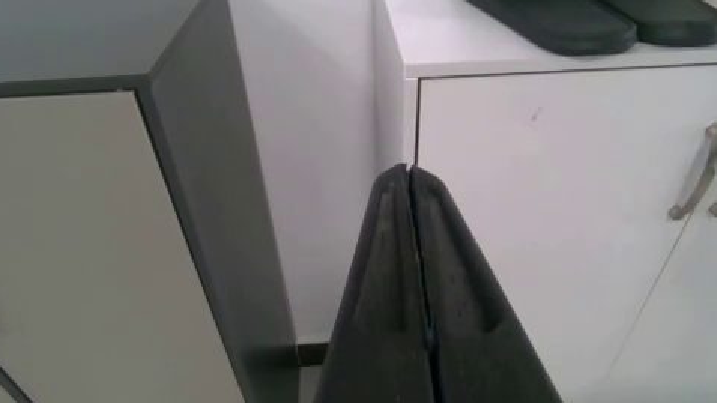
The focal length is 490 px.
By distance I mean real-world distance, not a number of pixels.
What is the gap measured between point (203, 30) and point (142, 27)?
0.070m

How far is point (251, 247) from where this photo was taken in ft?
2.049

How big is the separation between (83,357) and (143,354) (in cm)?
6.3

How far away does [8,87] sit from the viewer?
1.080 feet

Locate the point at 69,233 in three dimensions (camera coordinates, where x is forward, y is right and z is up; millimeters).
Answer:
(410, -239, -27)

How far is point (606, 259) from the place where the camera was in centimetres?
45.6

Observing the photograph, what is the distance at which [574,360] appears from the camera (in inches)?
22.50

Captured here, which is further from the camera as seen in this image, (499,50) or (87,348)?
(87,348)

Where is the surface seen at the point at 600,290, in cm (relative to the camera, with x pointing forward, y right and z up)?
(48.7, 24.4, -9.0)

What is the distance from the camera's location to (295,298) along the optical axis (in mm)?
905

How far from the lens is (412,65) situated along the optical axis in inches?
12.79

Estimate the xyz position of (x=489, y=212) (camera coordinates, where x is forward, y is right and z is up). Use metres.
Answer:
(0.411, 0.110, -0.009)

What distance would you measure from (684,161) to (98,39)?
0.472 m

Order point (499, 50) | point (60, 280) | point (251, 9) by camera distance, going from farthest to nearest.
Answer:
point (251, 9), point (60, 280), point (499, 50)

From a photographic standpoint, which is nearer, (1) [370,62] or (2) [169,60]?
(2) [169,60]

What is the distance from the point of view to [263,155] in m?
0.695

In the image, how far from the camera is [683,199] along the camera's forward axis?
16.12 inches

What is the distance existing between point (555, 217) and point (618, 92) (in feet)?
0.390

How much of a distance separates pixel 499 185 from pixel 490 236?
0.191ft

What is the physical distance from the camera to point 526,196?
0.400 m

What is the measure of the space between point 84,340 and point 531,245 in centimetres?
45.2

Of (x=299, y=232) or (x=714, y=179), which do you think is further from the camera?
(x=299, y=232)

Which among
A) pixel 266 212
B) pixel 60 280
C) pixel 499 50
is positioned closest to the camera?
pixel 499 50
